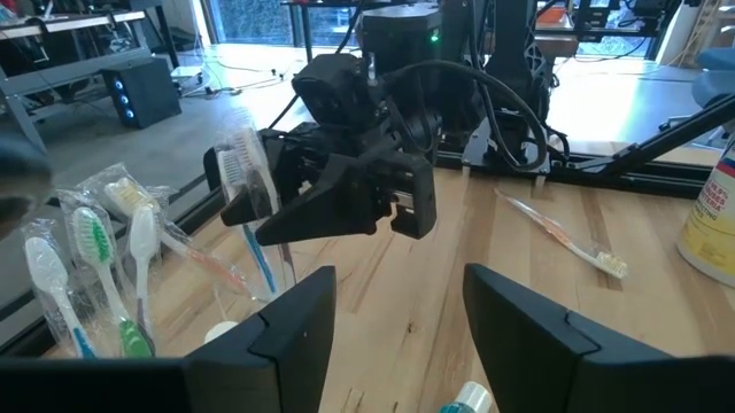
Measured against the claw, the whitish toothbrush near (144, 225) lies left.
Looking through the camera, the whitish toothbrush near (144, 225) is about 0.22 m away.
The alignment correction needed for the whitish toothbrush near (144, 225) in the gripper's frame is 0.14 m left and 0.03 m down.
